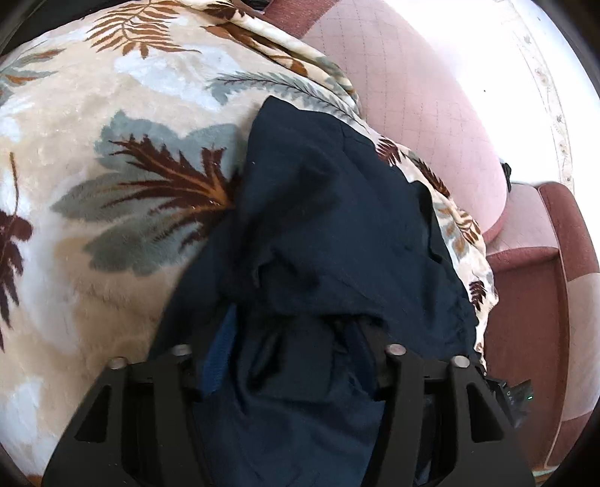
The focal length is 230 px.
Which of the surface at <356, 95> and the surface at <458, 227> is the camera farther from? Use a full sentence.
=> When the surface at <356, 95> and the surface at <458, 227> are compared by camera distance, the farther is the surface at <458, 227>.
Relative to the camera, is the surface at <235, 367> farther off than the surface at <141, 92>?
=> nope
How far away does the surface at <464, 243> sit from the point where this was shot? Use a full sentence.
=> Relative to the camera, the surface at <464, 243> sits at a depth of 38.6 cm.
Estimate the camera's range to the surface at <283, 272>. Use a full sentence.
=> The photo places the surface at <283, 272> at a depth of 10.5 cm.
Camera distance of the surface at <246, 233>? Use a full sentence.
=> Seen from the camera, the surface at <246, 233> lies at a depth of 11.9 cm.
